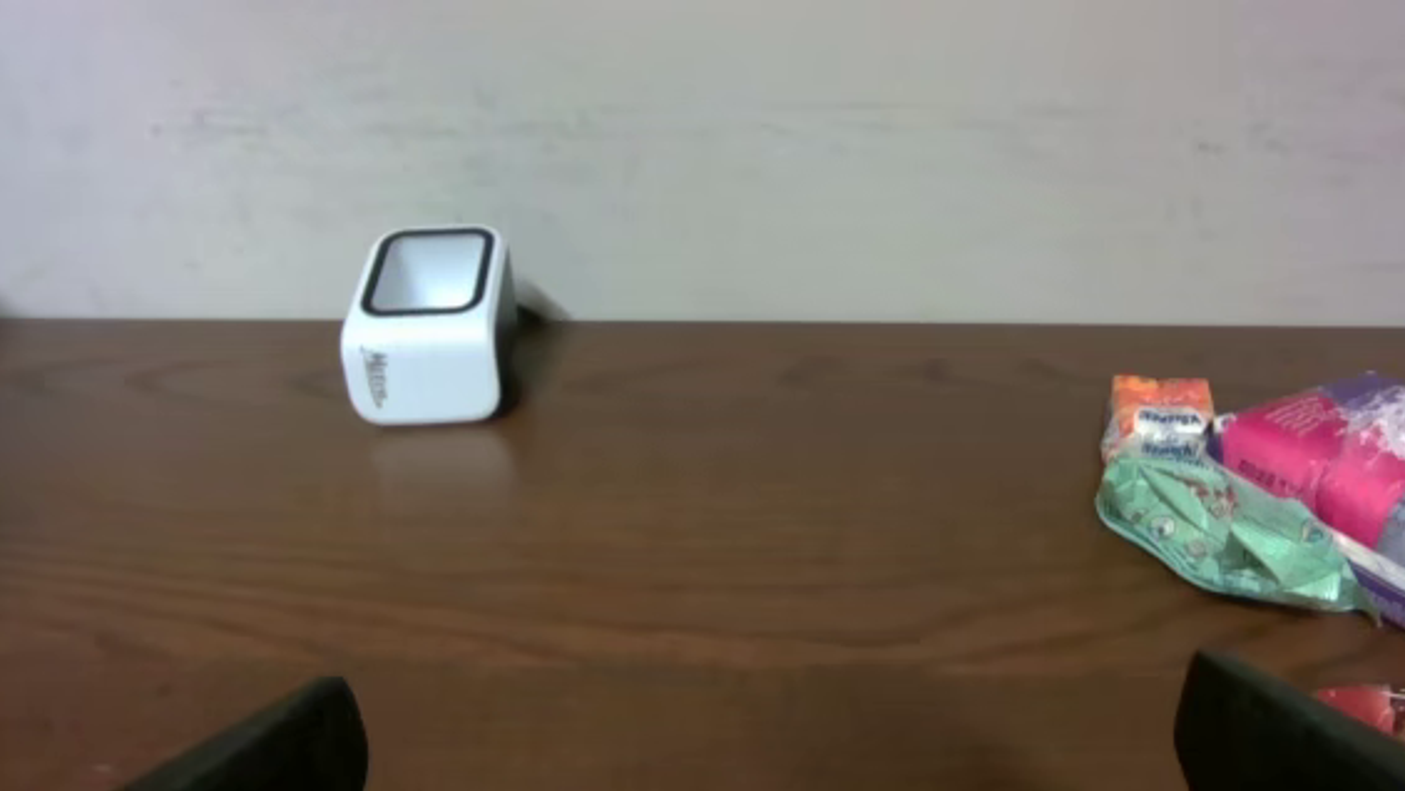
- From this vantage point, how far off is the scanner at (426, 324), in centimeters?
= 46.6
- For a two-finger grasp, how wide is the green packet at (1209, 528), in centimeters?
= 4.7
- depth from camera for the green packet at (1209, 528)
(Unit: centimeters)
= 35.2
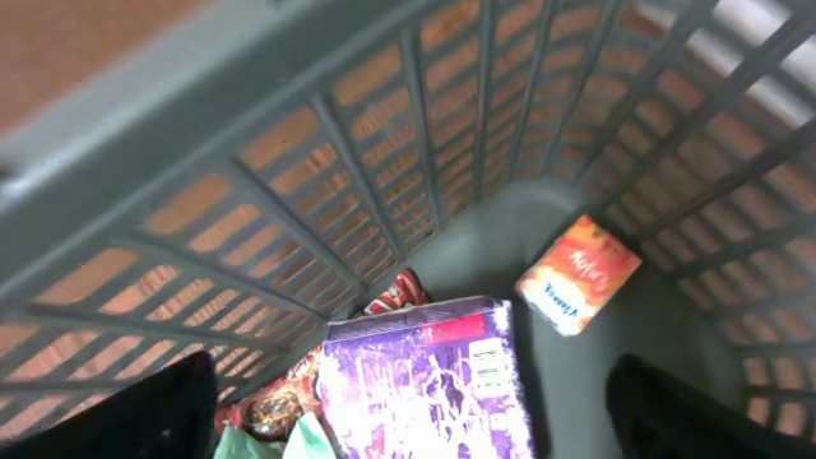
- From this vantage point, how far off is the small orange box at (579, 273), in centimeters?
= 30.0
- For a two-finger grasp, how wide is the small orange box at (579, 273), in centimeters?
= 5.5
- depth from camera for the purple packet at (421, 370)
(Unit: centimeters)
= 24.4
